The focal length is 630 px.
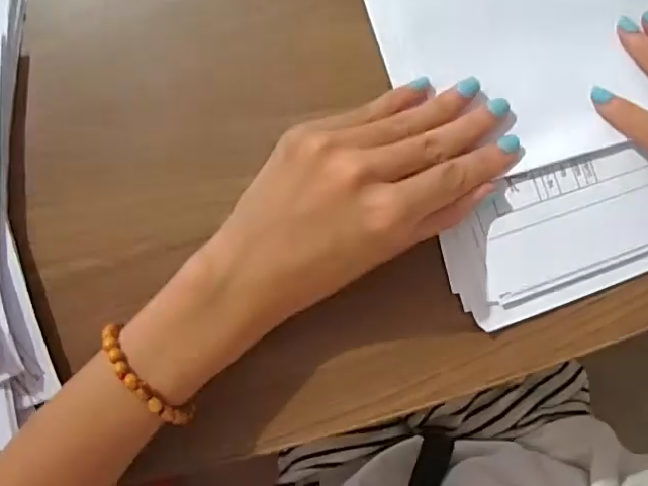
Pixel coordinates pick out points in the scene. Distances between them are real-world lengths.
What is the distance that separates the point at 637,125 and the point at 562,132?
35 millimetres

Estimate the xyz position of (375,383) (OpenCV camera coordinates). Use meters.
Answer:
(0.022, 0.063, 0.276)

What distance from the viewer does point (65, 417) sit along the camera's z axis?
23.9cm

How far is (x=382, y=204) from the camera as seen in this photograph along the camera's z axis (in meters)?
0.22

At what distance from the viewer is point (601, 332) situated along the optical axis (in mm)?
268

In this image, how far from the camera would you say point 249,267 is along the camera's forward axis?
24.2 cm

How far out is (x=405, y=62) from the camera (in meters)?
0.28

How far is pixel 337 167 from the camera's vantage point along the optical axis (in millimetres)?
223

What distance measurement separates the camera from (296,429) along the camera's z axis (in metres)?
0.28

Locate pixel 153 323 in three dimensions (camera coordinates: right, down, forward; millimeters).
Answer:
(-71, 32, 249)

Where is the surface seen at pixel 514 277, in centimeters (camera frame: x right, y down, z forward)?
(8.4, 1.5, 26.8)

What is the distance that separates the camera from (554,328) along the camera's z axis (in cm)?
26.9

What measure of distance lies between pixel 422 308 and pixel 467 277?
2.4 centimetres

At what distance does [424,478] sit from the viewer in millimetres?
428
